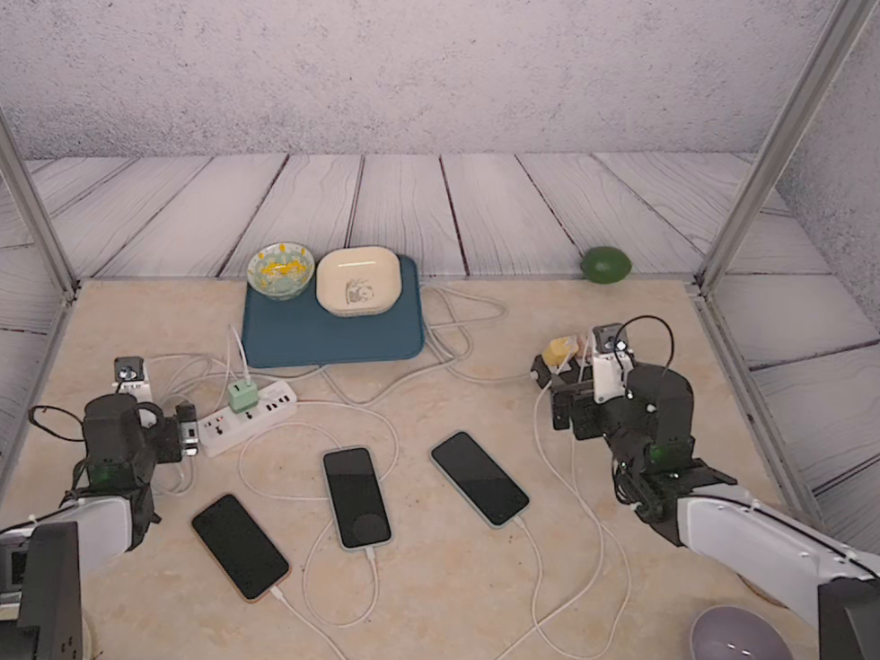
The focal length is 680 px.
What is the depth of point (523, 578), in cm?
88.0
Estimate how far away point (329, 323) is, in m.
1.145
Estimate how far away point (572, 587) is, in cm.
86.7
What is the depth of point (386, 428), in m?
1.028
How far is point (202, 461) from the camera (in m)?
1.000
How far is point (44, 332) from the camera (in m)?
1.216
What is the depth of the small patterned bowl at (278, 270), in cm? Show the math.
Opposite edges: (244, 270), (312, 270)
Physical size ≈ 11.9 cm
Size in pixels = 312 - 244 = 68 px
Depth = focal length × physical size / size in pixels = 680 × 11.9 / 68 = 119.0 cm
